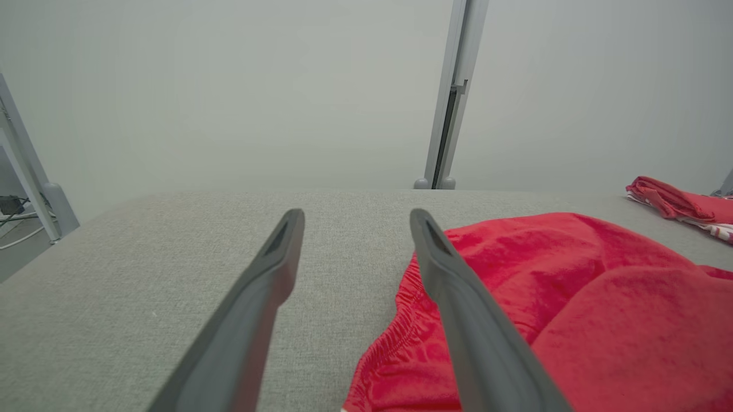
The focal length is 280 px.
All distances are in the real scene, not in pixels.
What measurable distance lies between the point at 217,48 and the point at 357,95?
33.4cm

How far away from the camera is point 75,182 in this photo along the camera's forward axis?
0.758 metres

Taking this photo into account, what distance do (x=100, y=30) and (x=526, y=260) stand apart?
3.053ft

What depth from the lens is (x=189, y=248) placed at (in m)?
0.298

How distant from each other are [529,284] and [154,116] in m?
0.867

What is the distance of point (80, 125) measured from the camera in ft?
2.227

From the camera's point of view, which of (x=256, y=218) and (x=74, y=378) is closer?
(x=74, y=378)

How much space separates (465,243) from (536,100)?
2.155 feet

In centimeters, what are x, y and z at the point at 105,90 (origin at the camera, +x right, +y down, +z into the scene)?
(-63.5, -30.9, 64.3)

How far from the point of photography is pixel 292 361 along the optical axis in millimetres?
194

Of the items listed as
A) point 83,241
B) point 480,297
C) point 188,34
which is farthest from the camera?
point 188,34

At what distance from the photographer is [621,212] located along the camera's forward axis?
1.362 feet

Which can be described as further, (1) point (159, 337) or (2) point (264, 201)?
(2) point (264, 201)

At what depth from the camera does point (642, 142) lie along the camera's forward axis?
31.63 inches

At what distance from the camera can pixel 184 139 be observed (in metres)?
0.715

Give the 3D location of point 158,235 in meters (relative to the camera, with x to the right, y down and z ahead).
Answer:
(-0.245, 0.021, 0.320)

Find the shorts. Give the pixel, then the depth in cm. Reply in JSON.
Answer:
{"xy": [572, 297], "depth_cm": 21.5}

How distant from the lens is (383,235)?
1.083 ft
